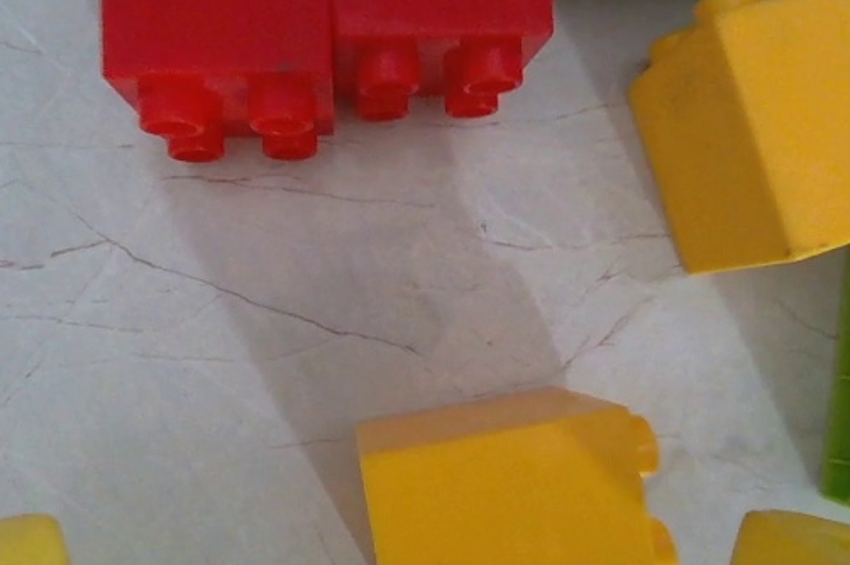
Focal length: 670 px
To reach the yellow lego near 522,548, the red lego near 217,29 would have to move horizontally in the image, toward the right.
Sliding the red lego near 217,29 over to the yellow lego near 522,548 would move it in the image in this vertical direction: down.
